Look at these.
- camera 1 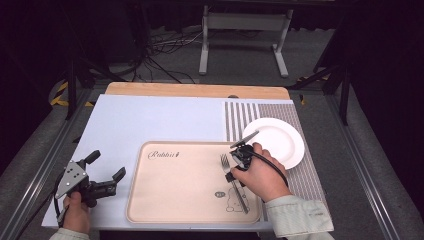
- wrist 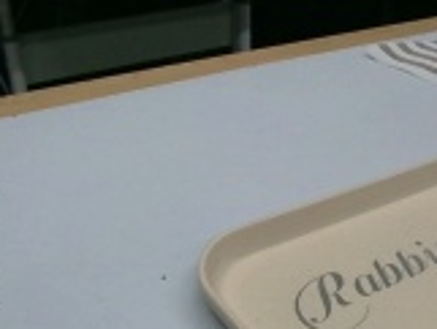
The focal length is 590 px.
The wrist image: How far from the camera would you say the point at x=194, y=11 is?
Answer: 68.0 in.
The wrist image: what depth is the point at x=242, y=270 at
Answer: 10.0 in.
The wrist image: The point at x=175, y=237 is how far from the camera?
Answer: 11.3 in.
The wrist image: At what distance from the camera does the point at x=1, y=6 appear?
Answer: 64.7 in.
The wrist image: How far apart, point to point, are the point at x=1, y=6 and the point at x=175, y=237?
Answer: 60.7 in.
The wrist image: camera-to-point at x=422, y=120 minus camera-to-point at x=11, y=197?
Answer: 3.0 in.
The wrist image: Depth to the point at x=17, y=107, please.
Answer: 19.3 in.
